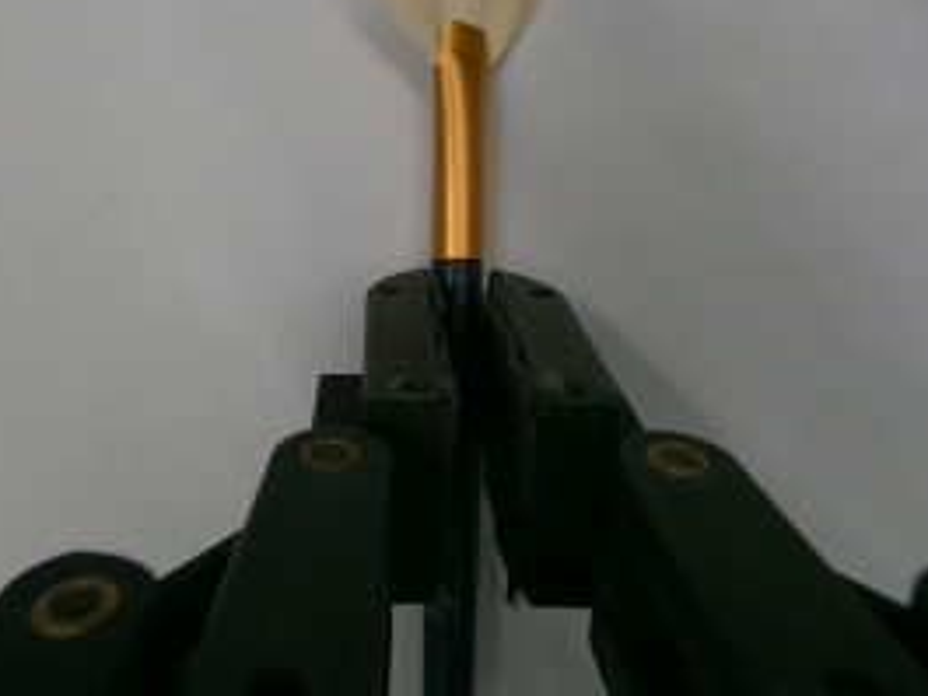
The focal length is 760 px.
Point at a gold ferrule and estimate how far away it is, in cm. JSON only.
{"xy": [460, 68], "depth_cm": 10.4}
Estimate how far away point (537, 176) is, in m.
0.112
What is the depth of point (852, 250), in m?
0.108
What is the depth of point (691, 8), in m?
0.114
